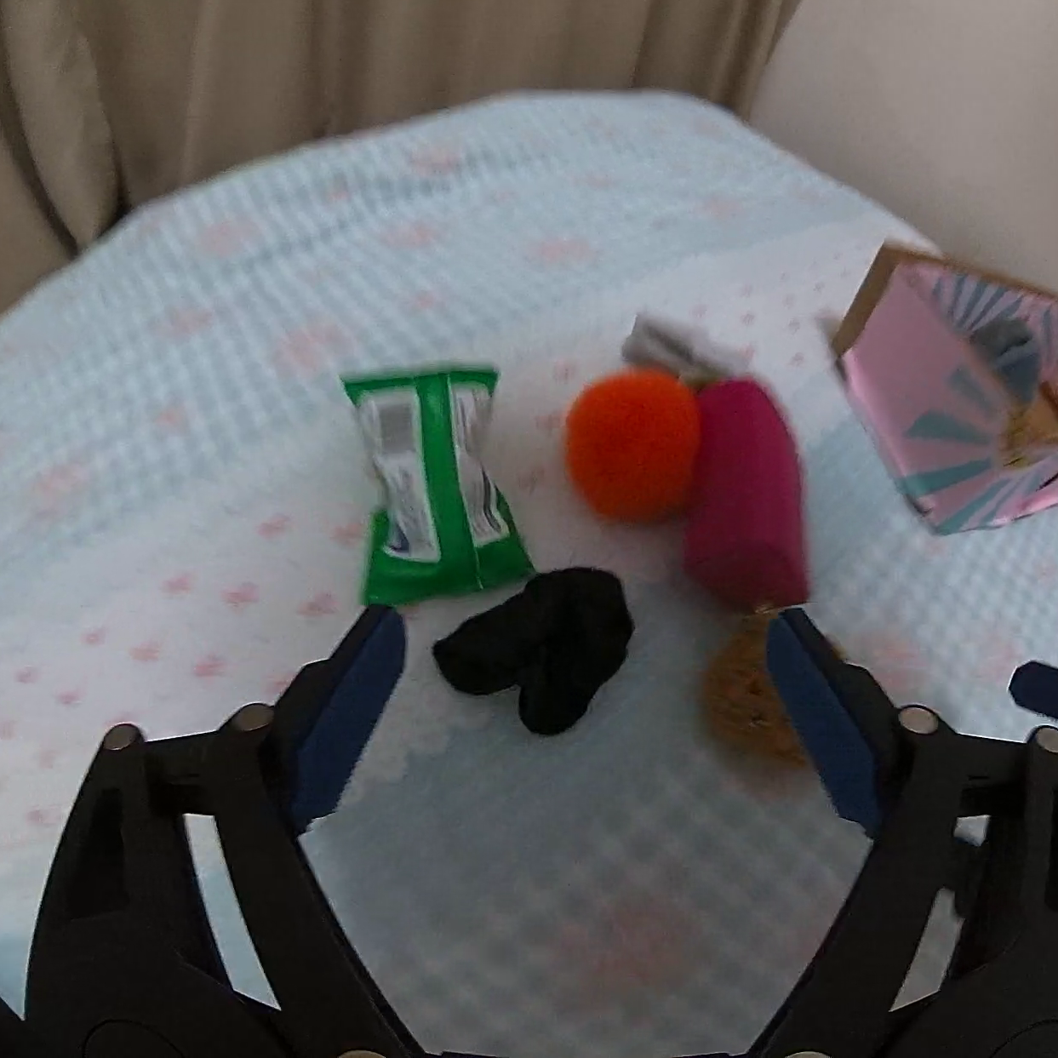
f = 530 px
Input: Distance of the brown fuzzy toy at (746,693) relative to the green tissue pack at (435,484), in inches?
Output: They're about 6 in apart.
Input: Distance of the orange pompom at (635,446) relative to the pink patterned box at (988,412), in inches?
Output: They're about 8 in apart.
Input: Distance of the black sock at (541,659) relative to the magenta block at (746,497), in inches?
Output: They're about 4 in apart.
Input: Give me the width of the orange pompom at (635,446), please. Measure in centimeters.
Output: About 6 cm, judging by the image.
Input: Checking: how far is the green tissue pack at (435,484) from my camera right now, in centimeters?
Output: Depth: 21 cm.
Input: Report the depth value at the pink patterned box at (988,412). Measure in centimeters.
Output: That's 22 cm.
